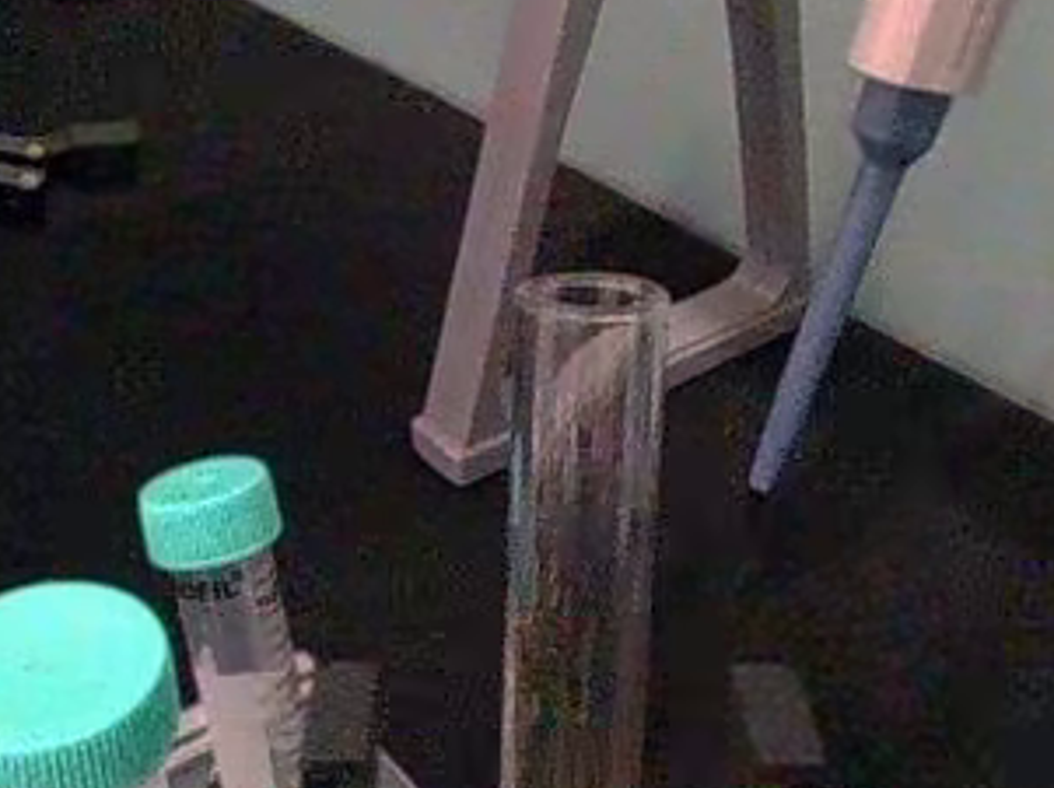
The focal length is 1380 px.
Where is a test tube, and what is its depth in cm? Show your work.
Position in the image: (590, 330)
Opposite edges: (506, 632), (646, 638)
Apparent size = √((646 - 506)² + (638 - 632)²) = 140 px
Actual size ≈ 1.7 cm
Distance = focal length · actual size / apparent size = 1380 · 1.7 / 140 = 16.8 cm
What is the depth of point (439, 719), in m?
0.338
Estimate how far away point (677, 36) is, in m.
0.542
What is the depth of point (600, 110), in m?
0.588
